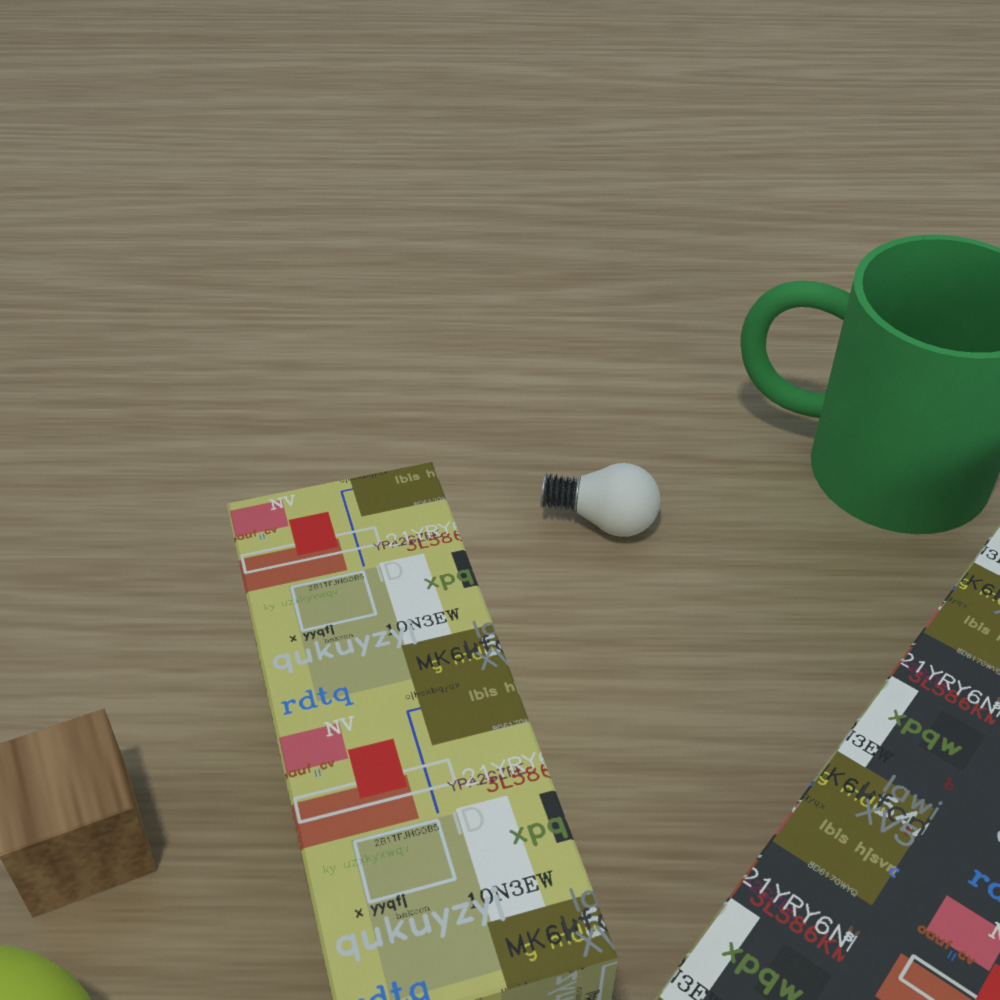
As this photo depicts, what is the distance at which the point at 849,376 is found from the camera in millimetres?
478

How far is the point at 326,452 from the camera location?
20.97 inches

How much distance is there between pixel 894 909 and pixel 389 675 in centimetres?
14.5

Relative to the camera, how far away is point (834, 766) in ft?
1.22

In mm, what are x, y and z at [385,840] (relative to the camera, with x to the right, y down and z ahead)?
(-27, 82, 315)

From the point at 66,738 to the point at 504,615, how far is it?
15.7 centimetres

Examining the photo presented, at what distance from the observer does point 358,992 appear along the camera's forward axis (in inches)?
11.41

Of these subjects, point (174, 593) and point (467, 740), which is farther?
point (174, 593)

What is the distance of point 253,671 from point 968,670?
235 millimetres

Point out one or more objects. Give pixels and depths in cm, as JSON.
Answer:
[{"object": "bulb", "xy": [607, 497], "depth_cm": 48.4}]

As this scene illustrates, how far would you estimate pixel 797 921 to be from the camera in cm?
33.9

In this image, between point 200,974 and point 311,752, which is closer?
point 311,752

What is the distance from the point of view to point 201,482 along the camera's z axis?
1.707ft

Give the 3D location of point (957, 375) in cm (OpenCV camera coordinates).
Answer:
(15.5, -4.2, 44.6)

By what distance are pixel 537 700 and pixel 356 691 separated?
0.12 m

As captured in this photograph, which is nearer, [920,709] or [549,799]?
[549,799]

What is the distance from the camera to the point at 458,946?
0.975 feet

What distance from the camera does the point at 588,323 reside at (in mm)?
591
